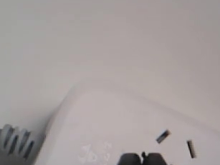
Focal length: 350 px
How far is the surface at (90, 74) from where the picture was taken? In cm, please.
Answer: 18.3 centimeters
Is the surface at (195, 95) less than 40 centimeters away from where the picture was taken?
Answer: Yes
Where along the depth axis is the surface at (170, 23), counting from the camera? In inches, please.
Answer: 8.9 inches
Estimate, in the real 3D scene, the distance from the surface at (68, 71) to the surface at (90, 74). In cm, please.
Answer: 1.1 centimeters
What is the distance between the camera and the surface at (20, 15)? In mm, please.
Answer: 187 millimeters
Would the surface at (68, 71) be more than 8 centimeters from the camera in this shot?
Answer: Yes
